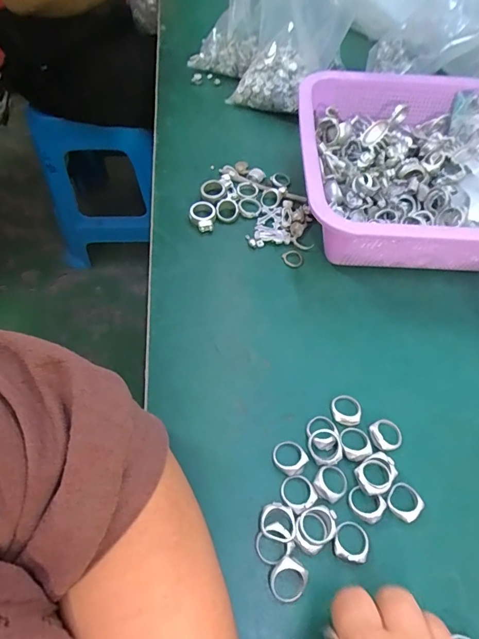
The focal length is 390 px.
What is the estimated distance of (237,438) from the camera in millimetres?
291

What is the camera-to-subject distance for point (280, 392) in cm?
31.2

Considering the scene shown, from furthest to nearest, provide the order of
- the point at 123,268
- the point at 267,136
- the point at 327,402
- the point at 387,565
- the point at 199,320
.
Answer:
the point at 123,268
the point at 267,136
the point at 199,320
the point at 327,402
the point at 387,565

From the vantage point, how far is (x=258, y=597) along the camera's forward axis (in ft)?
0.790

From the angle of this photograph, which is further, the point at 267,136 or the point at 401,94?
the point at 267,136

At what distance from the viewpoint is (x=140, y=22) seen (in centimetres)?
78.5

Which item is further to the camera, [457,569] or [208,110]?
[208,110]

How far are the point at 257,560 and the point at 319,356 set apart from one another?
0.154 meters

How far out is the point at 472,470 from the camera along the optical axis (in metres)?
0.288

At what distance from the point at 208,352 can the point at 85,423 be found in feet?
0.505

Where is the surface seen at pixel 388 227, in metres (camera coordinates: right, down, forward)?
(0.113, -0.070, 0.297)

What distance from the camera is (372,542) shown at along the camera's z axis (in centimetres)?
25.9

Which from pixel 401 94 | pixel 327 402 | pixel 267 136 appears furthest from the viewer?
pixel 267 136

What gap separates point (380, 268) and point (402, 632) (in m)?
0.276

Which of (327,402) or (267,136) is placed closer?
(327,402)

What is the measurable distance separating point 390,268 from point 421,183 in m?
0.100

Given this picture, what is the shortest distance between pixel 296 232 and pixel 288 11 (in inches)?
10.74

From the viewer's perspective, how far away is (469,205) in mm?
370

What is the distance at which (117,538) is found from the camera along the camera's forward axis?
0.635 feet

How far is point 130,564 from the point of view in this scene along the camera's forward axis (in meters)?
0.190

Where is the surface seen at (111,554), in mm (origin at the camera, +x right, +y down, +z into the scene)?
(-62, 114, 191)

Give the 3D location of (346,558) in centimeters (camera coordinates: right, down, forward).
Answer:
(6.8, 15.2, 24.9)

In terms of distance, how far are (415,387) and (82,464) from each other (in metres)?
0.257
